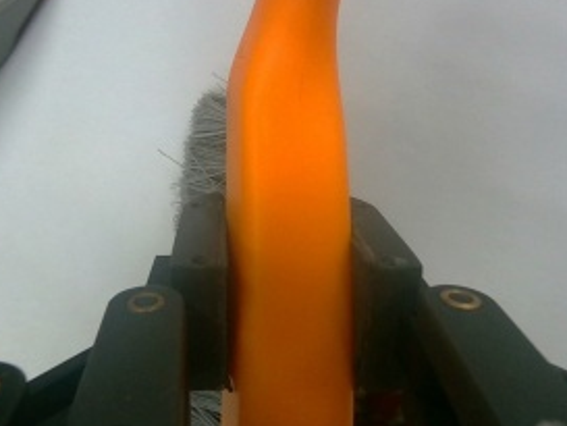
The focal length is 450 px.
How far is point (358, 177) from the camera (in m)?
0.134
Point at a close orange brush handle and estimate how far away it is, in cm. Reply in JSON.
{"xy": [289, 246], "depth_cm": 7.7}
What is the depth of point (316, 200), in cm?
7.7
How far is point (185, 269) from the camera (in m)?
0.074
